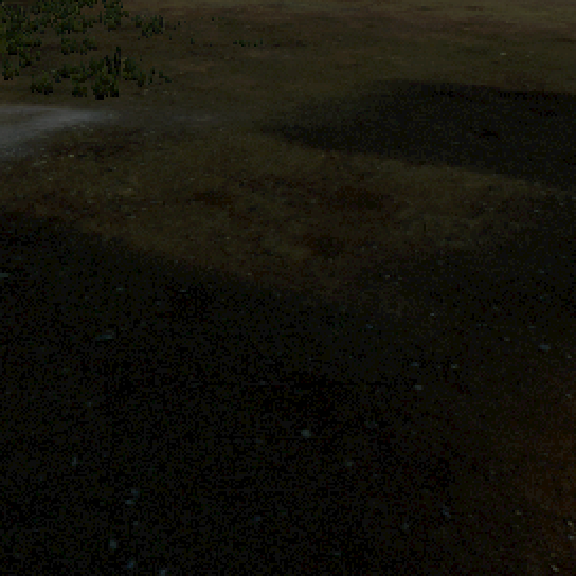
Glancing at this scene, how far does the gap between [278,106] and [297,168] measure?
3565mm

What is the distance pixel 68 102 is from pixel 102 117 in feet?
5.23

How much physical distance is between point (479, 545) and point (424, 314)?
101 inches

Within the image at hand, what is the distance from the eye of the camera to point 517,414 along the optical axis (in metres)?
5.07

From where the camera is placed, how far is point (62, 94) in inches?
523

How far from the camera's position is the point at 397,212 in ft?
27.4

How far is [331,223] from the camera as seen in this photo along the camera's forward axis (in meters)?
8.05

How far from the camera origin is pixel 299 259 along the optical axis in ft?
23.3

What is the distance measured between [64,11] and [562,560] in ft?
76.2

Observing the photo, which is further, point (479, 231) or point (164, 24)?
point (164, 24)

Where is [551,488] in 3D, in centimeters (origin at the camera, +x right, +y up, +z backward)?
(150, -117, -443)

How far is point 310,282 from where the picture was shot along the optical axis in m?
6.70

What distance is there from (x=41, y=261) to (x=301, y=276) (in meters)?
2.66

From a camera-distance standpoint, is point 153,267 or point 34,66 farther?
point 34,66

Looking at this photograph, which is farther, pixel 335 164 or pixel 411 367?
pixel 335 164

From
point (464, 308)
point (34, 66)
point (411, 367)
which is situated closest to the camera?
point (411, 367)

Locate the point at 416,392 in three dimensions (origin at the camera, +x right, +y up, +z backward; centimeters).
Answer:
(87, -74, -516)

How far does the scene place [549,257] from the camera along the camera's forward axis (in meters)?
7.49

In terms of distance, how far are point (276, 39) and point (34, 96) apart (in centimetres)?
831

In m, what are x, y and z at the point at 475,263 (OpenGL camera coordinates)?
(1.80, 0.26, -7.28)

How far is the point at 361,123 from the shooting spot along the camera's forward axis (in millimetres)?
11657

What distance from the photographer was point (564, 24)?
70.3 feet

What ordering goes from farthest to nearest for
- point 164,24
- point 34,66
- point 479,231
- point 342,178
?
point 164,24 > point 34,66 > point 342,178 > point 479,231
